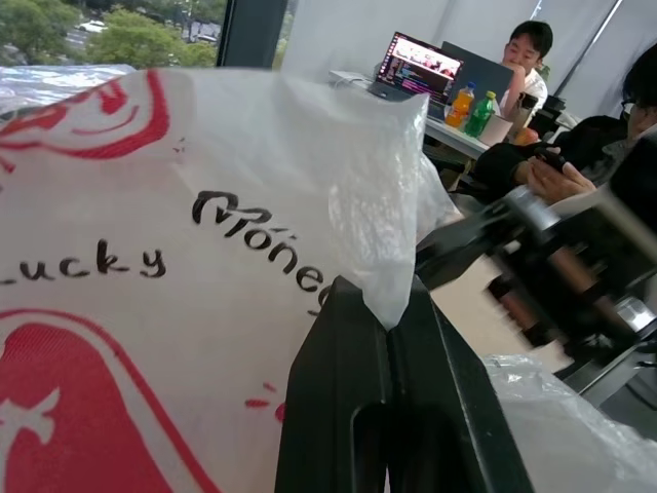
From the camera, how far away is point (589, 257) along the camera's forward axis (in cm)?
15.5

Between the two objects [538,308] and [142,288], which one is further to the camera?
[538,308]

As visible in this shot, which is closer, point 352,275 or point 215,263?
point 352,275

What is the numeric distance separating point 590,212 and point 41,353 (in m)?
0.204

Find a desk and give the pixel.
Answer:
(464,140)

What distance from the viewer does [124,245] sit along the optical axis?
11.7 centimetres

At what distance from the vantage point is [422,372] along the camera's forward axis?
63 millimetres

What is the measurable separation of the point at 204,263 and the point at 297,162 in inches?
1.48

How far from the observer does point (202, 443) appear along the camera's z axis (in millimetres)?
116

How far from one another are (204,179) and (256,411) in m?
0.066

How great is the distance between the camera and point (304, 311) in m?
0.106

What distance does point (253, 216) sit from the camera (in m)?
0.108

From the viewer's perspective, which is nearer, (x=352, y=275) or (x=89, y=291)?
(x=352, y=275)

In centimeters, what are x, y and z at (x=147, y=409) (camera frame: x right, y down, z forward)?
(-5.3, 4.7, 11.8)

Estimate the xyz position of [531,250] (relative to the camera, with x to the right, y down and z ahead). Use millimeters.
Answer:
(84, 1, 166)

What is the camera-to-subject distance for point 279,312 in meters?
0.108

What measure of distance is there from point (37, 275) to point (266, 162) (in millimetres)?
80

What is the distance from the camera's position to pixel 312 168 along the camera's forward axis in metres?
0.104
